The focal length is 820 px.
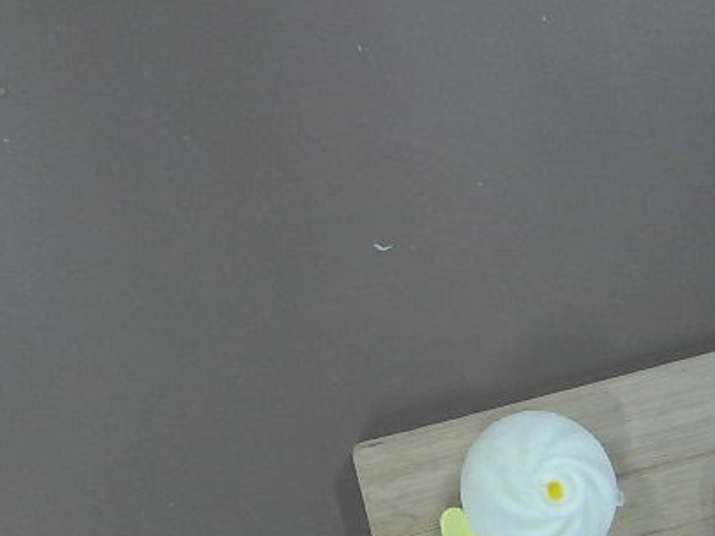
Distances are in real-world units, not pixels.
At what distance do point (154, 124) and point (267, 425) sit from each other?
0.483 feet

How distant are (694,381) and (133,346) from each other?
239 millimetres

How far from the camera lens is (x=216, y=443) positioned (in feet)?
1.152

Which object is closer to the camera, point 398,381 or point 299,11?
point 398,381

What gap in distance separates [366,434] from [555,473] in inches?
3.50

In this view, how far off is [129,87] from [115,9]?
0.039 m

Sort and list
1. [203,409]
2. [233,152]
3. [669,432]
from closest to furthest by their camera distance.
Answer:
[669,432]
[203,409]
[233,152]

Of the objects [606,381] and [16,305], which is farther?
[16,305]

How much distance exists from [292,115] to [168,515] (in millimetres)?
186

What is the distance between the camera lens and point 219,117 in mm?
381

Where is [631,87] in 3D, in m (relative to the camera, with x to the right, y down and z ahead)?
(0.124, -0.082, 0.379)

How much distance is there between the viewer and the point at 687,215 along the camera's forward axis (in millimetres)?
366

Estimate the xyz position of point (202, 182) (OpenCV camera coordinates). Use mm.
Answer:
(-70, -39, 375)

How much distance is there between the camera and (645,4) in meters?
0.386

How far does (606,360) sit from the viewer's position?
13.96 inches

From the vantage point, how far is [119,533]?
345 mm

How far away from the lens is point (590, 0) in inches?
15.25

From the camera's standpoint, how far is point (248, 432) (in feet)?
1.154

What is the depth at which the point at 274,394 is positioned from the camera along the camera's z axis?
35.5cm

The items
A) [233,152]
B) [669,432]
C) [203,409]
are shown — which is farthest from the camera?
[233,152]

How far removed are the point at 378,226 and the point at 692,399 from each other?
5.96 inches

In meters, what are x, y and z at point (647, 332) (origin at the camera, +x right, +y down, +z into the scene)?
(0.126, 0.028, 0.357)

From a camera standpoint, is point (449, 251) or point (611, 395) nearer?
point (611, 395)
